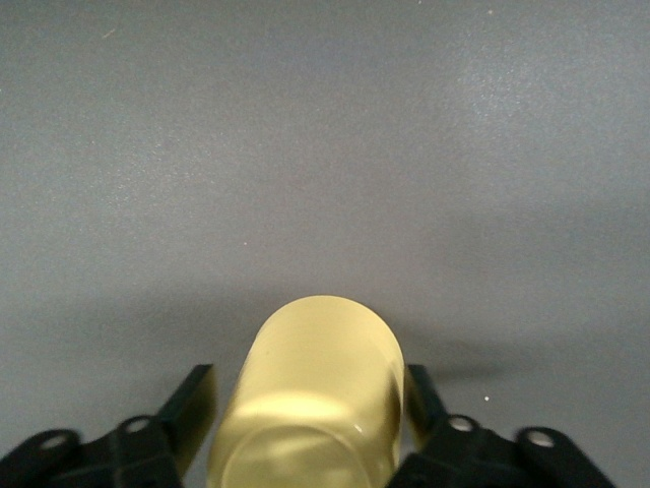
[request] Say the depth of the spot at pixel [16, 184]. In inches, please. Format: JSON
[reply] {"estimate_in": 7.6}
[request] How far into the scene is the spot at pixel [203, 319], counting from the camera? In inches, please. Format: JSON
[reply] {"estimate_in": 7.7}
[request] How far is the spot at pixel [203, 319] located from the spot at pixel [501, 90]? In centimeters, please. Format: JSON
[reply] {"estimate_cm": 17.6}
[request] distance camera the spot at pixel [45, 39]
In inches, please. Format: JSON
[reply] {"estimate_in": 7.2}
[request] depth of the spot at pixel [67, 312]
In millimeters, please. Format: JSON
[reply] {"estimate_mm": 198}
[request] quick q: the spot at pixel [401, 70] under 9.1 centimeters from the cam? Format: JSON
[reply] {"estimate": false}
